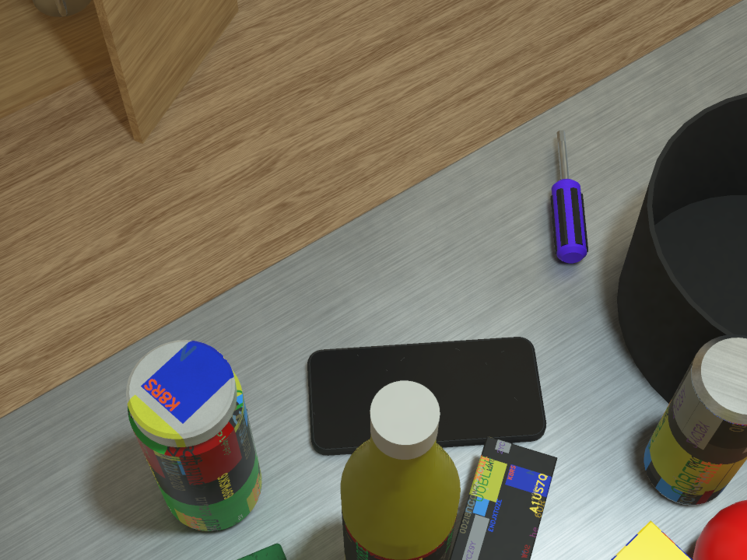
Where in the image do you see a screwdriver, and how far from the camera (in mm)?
[568, 211], 803 mm

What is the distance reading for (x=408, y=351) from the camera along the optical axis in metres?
0.764

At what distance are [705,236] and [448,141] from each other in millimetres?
833

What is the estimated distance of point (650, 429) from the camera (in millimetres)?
746

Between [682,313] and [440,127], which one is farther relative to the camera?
[440,127]

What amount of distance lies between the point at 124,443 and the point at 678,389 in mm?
343

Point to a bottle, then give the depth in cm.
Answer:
(400, 482), 53.2 cm

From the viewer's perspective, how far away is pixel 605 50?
5.585 feet

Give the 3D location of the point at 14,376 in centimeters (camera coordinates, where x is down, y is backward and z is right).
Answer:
(11.9, -144.0, -44.3)

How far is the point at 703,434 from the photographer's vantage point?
2.079 ft

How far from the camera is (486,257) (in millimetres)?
810

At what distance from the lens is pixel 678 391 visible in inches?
25.67

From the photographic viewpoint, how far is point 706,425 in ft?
2.047

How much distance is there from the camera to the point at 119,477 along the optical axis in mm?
729

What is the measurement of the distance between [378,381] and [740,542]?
241 mm

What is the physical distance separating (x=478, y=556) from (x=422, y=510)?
0.429 ft

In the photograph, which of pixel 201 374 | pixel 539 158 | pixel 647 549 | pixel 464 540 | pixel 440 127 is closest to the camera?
pixel 647 549

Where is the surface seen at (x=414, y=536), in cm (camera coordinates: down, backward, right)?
(12.4, -56.3, 2.0)

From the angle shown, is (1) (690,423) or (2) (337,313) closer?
(1) (690,423)
